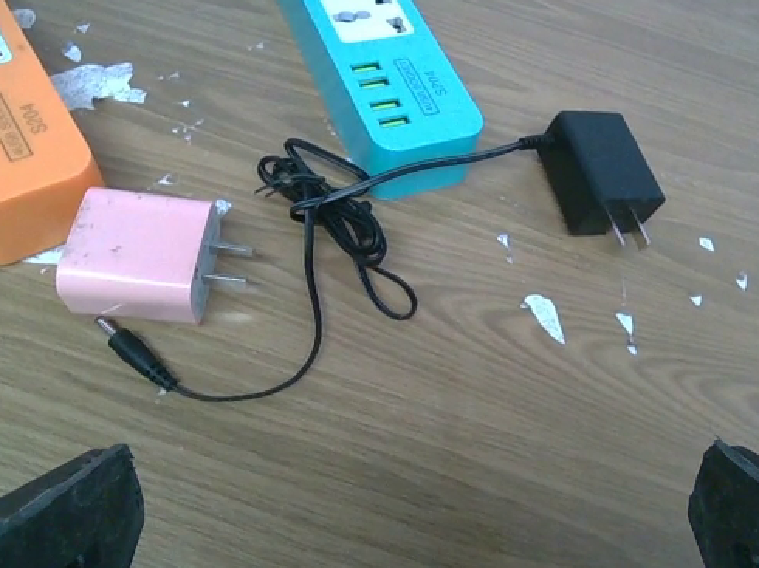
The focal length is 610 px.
The real width of the black plug at <597, 171> is roughly 1.5 inches.
Out of the black plug at <597, 171> and the pink adapter at <140, 253>, closest to the camera is the pink adapter.
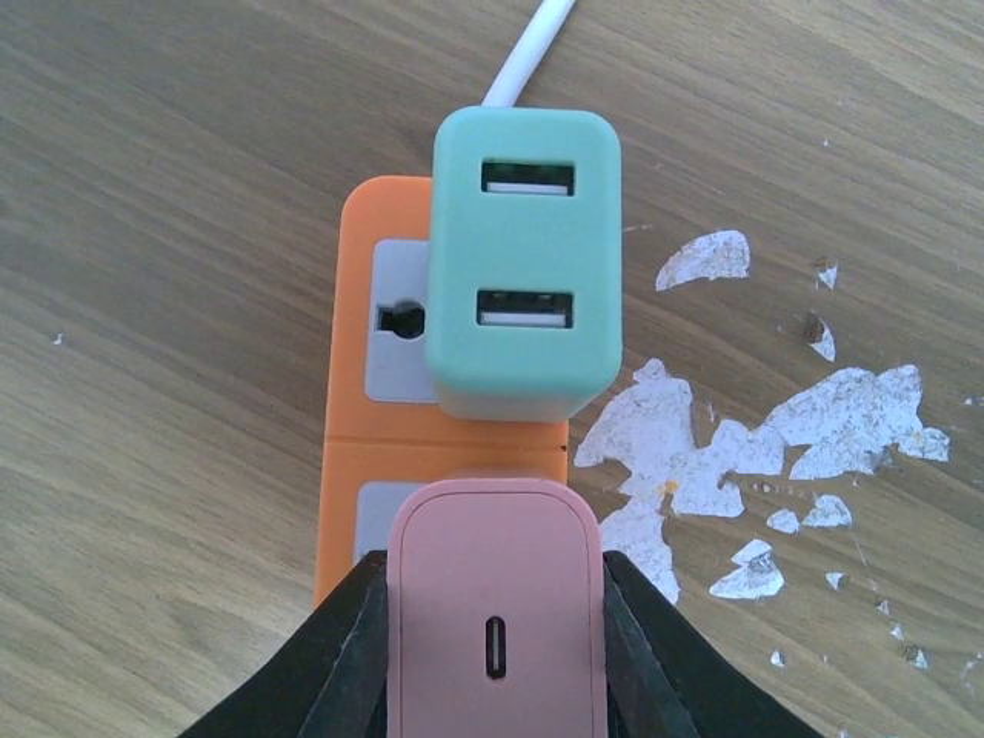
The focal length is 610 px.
The real width of the plug at <525, 272> is roughly 1.0 inches.
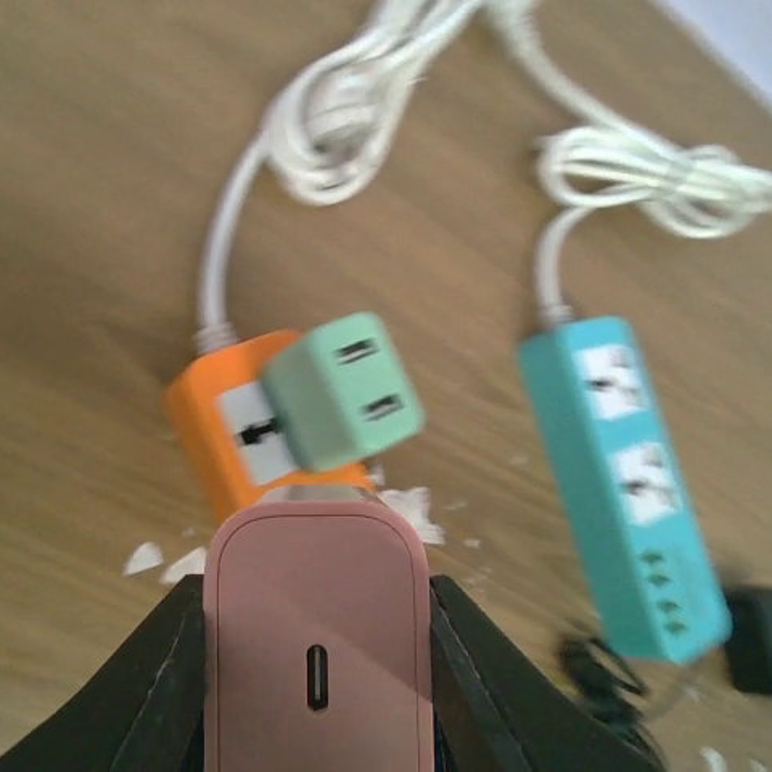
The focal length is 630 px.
The real width of the teal power strip at <655, 587> is roughly 2.3 inches.
